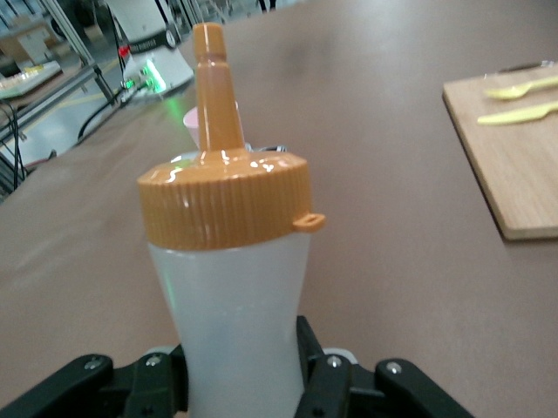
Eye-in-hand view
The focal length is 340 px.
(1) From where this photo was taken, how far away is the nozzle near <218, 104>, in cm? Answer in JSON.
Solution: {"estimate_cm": 11.0}
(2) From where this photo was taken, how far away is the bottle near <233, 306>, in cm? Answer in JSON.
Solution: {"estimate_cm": 11.0}
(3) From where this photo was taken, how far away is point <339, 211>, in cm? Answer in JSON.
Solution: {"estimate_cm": 42.2}
